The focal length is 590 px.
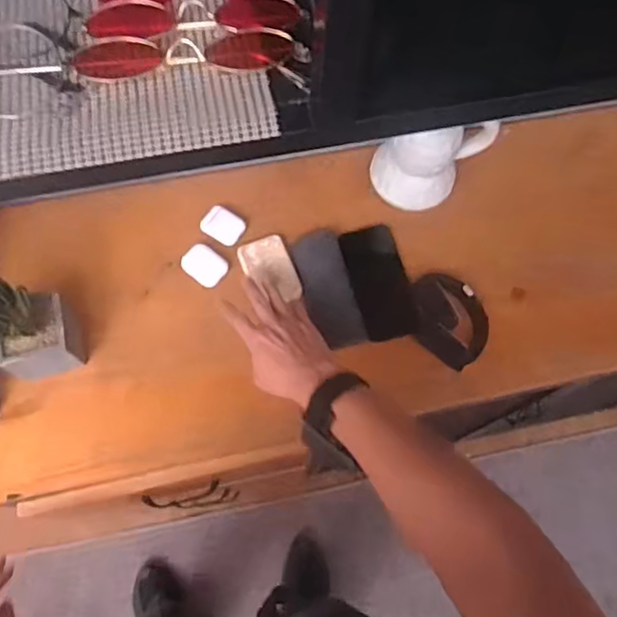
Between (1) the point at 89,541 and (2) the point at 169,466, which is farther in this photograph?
(1) the point at 89,541

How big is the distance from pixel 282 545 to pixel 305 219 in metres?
1.00

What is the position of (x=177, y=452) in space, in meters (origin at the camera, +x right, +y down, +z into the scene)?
(-0.166, 0.182, 0.742)

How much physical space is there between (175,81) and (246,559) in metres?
1.42

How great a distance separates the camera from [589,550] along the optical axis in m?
1.65

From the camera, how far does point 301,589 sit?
1.49 metres

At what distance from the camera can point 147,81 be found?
327mm

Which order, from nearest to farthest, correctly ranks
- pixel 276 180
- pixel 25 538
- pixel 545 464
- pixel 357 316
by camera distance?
pixel 357 316, pixel 276 180, pixel 25 538, pixel 545 464

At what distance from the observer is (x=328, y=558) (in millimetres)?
1491

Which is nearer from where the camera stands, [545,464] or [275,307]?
[275,307]

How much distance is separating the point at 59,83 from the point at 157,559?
1.43 m

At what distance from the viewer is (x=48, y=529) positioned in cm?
146.6

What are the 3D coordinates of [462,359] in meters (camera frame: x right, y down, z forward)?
(0.200, 0.066, 0.763)

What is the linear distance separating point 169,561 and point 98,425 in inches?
35.86

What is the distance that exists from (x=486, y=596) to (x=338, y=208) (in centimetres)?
57.6

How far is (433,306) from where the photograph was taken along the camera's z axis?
793 mm

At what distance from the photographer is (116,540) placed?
1499 mm

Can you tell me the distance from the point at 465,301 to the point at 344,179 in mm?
247

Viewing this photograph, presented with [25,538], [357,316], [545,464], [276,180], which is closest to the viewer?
[357,316]

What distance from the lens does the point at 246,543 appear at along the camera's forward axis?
152.0 cm

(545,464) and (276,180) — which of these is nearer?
(276,180)

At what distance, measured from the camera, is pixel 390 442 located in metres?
0.50

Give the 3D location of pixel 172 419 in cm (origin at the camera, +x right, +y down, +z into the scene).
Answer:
(-17.4, 14.2, 75.0)
